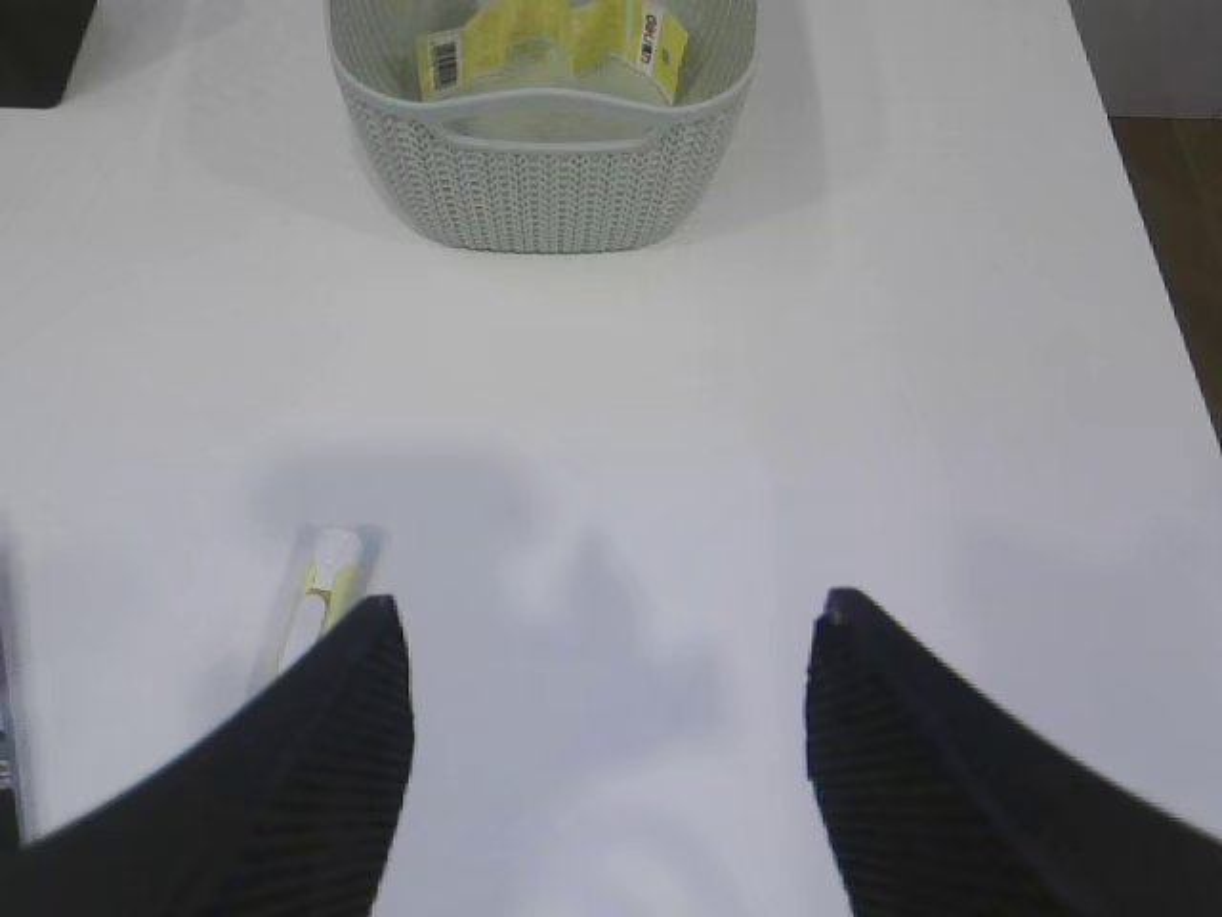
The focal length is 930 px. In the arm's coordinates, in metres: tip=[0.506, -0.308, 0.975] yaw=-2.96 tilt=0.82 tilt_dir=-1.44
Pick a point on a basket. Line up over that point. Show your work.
Basket: at (472, 186)
Spot straight below the gripper: (568, 734)
Offset right in the image ≈ -0.035 m
Offset up in the image ≈ 0.185 m
Image right, in the arm's axes = (cos(yaw), sin(yaw)) = (cos(-2.96), sin(-2.96)) = (-0.984, -0.181)
Image up, in the arm's axes = (-sin(yaw), cos(yaw)) = (0.181, -0.984)
Move = offset right · image right + offset up · image up = -0.035 · (-0.984, -0.181) + 0.185 · (0.181, -0.984) = (0.068, -0.176) m
New position = tip + move = (0.506, -0.308) + (0.068, -0.176) = (0.574, -0.484) m
Distance to move = √(0.068² + (-0.176)²) = 0.189 m
Lined up before the move (within 0.02 m)? 0.189 ≥ 0.02, so no
